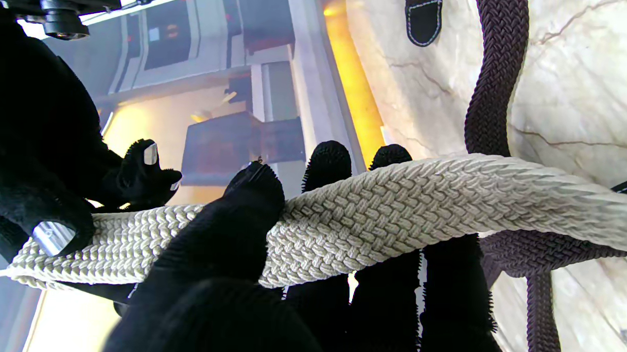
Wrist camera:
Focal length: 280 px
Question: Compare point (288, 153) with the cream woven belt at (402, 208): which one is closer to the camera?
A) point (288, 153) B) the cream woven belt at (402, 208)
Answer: B

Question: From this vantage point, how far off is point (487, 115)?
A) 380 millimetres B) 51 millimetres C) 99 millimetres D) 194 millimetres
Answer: D

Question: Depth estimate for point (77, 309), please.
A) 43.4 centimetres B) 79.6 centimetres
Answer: A

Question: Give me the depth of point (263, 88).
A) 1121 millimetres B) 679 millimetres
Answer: B

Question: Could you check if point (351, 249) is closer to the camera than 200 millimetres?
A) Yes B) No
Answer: A

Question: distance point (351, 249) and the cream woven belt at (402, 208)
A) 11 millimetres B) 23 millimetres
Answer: B

